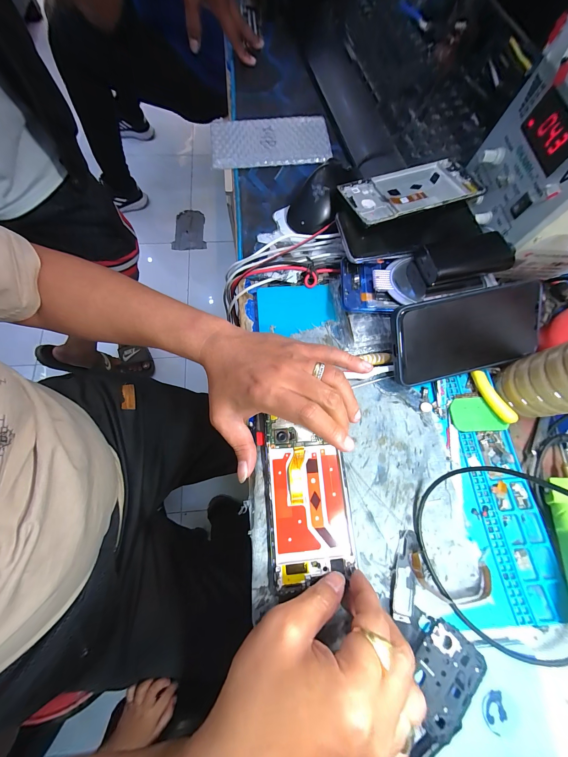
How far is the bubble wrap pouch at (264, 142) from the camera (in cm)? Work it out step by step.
Endpoints: (211, 146), (329, 139)
Actual span ≈ 17.5 cm
Span in pixels = √((329 − 211)² + (146 − 139)²) = 118 px
Focal length ≈ 260 px
Distance from the camera = focal length × actual span / span in pixels = 260 × 17.5 / 118 = 38.6 cm
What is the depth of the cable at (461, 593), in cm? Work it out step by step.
Endpoints: (411, 567), (491, 583)
Actual span ≈ 7.0 cm
Span in pixels = √((491 − 411)² + (583 − 567)²) = 82 px
Distance from the camera = focal length × actual span / span in pixels = 260 × 7.0 / 82 = 22.2 cm
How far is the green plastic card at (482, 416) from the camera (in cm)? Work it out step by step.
Endpoints: (454, 426), (508, 424)
Actual span ≈ 5.7 cm
Span in pixels = √((508 − 454)² + (426 − 424)²) = 54 px
Distance from the camera = focal length × actual span / span in pixels = 260 × 5.7 / 54 = 27.4 cm
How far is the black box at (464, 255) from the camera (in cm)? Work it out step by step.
Endpoints: (416, 267), (513, 248)
Actual span ≈ 10.7 cm
Span in pixels = √((513 − 416)² + (267 − 248)²) = 99 px
Distance from the camera = focal length × actual span / span in pixels = 260 × 10.7 / 99 = 28.1 cm
